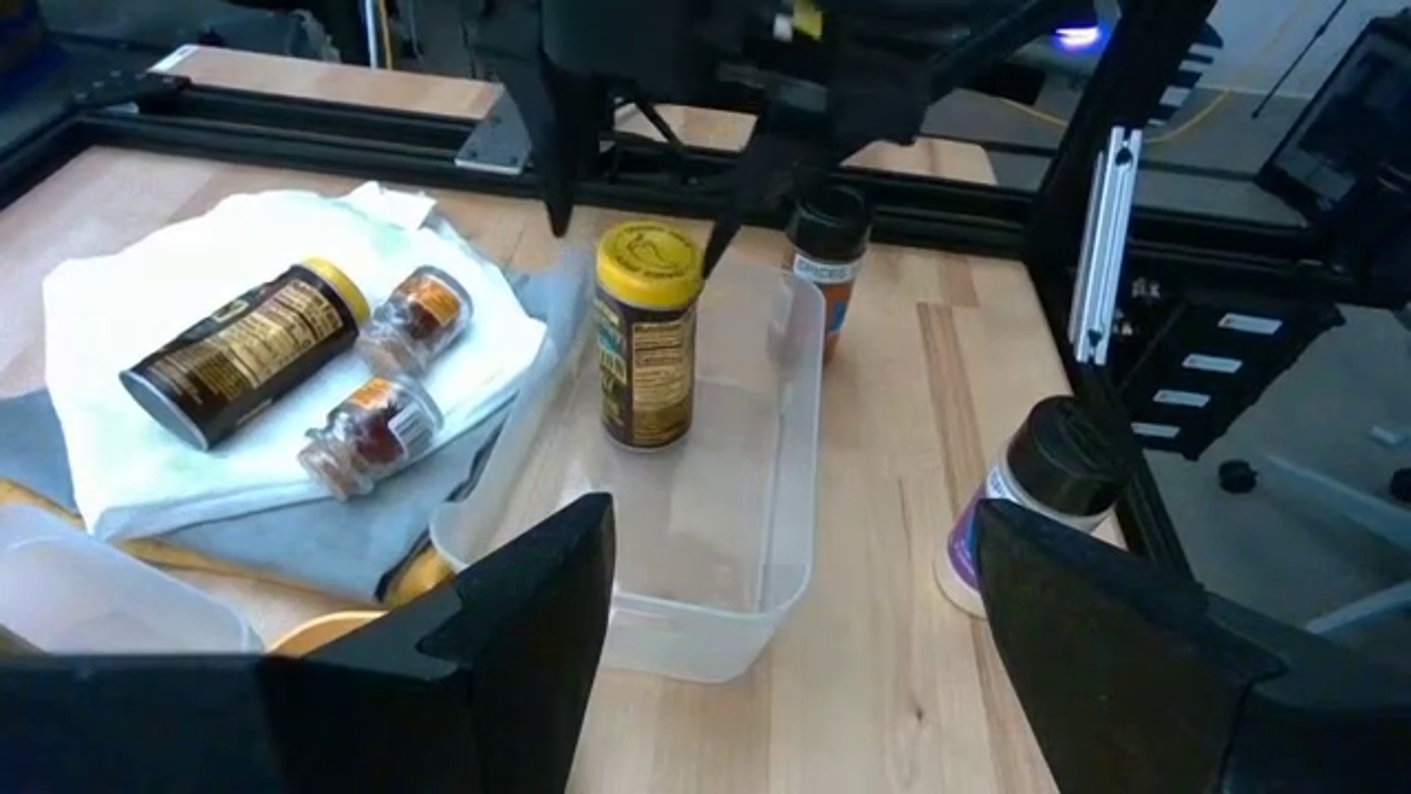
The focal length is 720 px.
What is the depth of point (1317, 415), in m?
1.695
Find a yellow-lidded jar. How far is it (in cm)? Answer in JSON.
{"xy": [644, 331], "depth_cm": 32.2}
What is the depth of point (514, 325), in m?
0.413
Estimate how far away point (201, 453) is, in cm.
34.5
